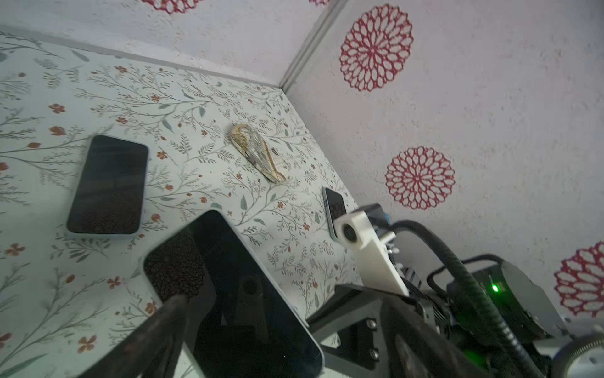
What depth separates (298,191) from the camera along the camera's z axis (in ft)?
1.665

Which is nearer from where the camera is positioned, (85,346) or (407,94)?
(85,346)

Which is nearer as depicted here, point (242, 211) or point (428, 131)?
point (242, 211)

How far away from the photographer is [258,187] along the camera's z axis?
0.440 m

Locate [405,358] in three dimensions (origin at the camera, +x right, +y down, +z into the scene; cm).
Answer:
(4.5, 6.1, 8.0)

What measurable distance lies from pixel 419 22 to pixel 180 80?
23.92 inches

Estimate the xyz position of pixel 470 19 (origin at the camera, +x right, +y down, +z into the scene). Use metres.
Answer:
(0.418, -0.357, 0.482)

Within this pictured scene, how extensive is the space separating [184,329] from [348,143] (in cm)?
70.8

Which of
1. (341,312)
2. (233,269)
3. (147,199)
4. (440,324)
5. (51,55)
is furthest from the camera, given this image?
(51,55)

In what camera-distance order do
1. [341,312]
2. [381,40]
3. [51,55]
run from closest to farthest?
[341,312]
[51,55]
[381,40]

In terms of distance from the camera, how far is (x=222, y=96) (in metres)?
0.530

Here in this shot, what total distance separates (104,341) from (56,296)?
0.205 feet

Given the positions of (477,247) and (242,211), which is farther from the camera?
(477,247)

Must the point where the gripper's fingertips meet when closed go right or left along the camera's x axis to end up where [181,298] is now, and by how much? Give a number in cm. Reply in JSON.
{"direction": "left", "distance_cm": 4.6}

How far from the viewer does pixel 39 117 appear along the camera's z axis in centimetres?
28.0

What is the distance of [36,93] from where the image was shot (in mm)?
292

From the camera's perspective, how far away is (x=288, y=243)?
410 mm

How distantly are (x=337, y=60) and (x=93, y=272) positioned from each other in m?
0.762

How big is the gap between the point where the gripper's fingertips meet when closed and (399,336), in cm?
4.6

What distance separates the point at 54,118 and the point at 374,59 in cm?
71.7

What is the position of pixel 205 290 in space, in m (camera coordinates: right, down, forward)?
(-0.056, 0.066, 0.146)

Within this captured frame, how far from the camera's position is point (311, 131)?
808 mm

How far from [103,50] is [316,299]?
0.586m

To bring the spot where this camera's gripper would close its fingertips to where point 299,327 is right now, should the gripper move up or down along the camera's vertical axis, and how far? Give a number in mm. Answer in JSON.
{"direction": "down", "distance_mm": 45}

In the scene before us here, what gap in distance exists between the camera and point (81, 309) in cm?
21.4

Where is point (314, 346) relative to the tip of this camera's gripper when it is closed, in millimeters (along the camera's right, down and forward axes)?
(20, 58, 58)

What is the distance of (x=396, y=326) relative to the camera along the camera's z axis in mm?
84
